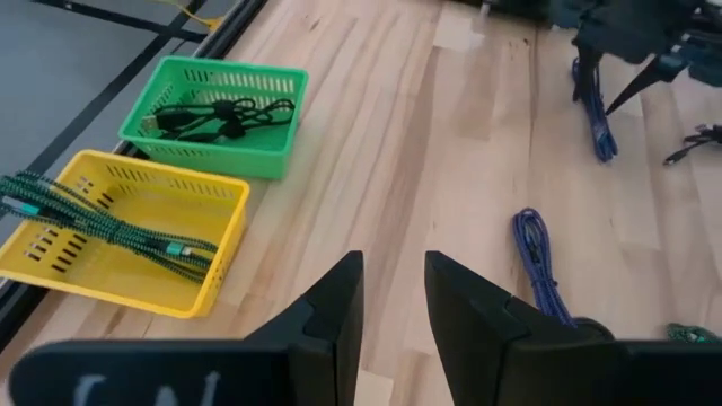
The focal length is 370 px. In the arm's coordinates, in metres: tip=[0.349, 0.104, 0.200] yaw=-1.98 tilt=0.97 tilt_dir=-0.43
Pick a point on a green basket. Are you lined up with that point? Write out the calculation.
Green basket: pixel (220, 113)
Where the gripper would land if it went straight down: (368, 385)
Error right in the image ≈ -0.153 m
Error up in the image ≈ 0.244 m
Image right, in the arm's axes = (cos(yaw), sin(yaw)) = (cos(-1.98), sin(-1.98)) = (-0.398, -0.917)
Image up, in the arm's axes = (-sin(yaw), cos(yaw)) = (0.917, -0.398)
Move = error right · image right + error up · image up = -0.153 · (-0.398, -0.917) + 0.244 · (0.917, -0.398) = (0.285, 0.043) m
Target = tip + move = (0.349, 0.104) + (0.285, 0.043) = (0.634, 0.147) m
Length of the move = √(0.285² + 0.043²) = 0.288 m
Lined up (within 0.02 m)? 0.288 ≥ 0.02, so no
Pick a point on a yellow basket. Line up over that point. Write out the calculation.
Yellow basket: pixel (122, 271)
Where the gripper would land if it went straight down: (368, 385)
Error right in the image ≈ -0.207 m
Error up in the image ≈ 0.082 m
Image right, in the arm's axes = (cos(yaw), sin(yaw)) = (cos(-1.98), sin(-1.98)) = (-0.398, -0.917)
Image up, in the arm's axes = (-sin(yaw), cos(yaw)) = (0.917, -0.398)
Move = error right · image right + error up · image up = -0.207 · (-0.398, -0.917) + 0.082 · (0.917, -0.398) = (0.158, 0.157) m
Target = tip + move = (0.349, 0.104) + (0.158, 0.157) = (0.507, 0.261) m
Length of the move = √(0.158² + 0.157²) = 0.223 m
Already lined up (within 0.02 m)? 0.223 ≥ 0.02, so no
